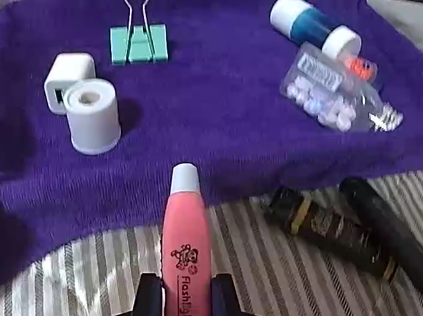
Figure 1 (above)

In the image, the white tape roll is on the left.
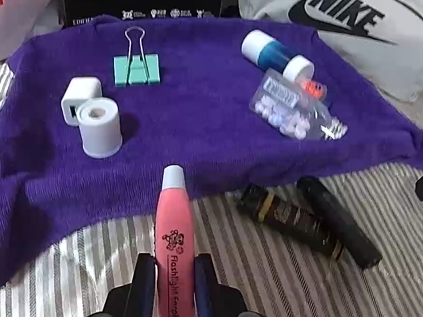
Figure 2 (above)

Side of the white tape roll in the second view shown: left.
